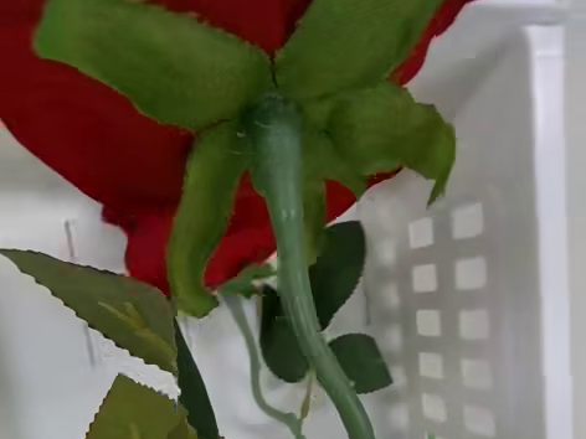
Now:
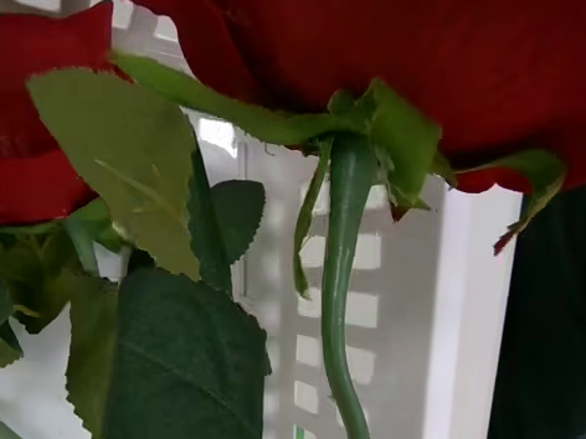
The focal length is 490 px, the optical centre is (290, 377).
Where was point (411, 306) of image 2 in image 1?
[518, 316]
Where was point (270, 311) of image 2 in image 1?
[392, 335]
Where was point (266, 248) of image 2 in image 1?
[382, 281]
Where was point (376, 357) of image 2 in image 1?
[492, 365]
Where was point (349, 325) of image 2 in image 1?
[464, 338]
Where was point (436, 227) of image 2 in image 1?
[531, 244]
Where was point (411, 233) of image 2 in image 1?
[509, 252]
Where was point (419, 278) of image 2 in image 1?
[522, 290]
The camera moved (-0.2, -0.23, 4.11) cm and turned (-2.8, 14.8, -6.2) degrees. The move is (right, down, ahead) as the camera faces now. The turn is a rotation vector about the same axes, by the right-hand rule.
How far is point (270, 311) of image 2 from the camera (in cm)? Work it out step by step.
In image 1: (392, 335)
Lens distortion: small
With the camera's turn undone = (392, 335) rotated by (2.8, -14.8, 6.2) degrees = (270, 316)
Shift in y = 316 - 311 = 5 px, too small to triangulate
Depth by eye ≈ 27.0 cm
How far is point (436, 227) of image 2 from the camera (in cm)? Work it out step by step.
In image 1: (531, 244)
Lens distortion: small
With the camera's turn undone = (531, 244) rotated by (2.8, -14.8, 6.2) degrees = (404, 249)
Shift in x = 404 - 436 = -32 px
Pixels from centre = 404 - 290 = 114 px
Depth = (focal length · move right - pixels from centre · move ahead) / shift = (490 · (-0.2) - 114 · 4.11) / (-32) = (-98 - 468.54) / (-32) = -566.54 / (-32) = 17.7 cm
